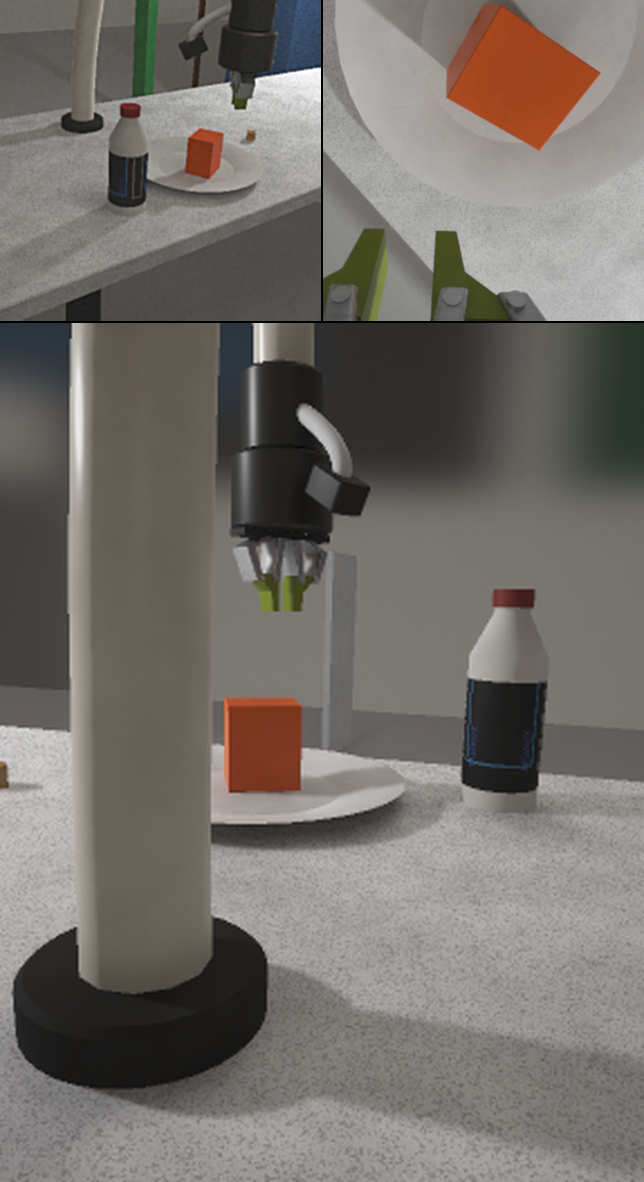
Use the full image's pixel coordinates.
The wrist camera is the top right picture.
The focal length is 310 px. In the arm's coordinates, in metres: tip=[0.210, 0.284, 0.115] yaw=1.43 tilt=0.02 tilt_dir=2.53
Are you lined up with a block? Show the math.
Block: at (516, 76)
Where the gripper would land: (430, 116)
Error right in the picture ≈ 0.042 m
Error up in the picture ≈ 0.043 m
Picture right, in the arm's axes = (cos(yaw), sin(yaw)) = (cos(1.43), sin(1.43)) = (0.140, 0.990)
Picture up, in the arm's axes = (-sin(yaw), cos(yaw)) = (-0.990, 0.140)
Move = error right * picture right + error up * picture up = 0.042 * (0.140, 0.990) + 0.043 * (-0.990, 0.140) = (-0.037, 0.048) m
New position = tip + move = (0.210, 0.284) + (-0.037, 0.048) = (0.173, 0.332) m
Length of the move = sqrt((-0.037)^2 + 0.048^2) = 0.061 m
Lined up (within 0.02 m)? 0.061 >= 0.02, so no
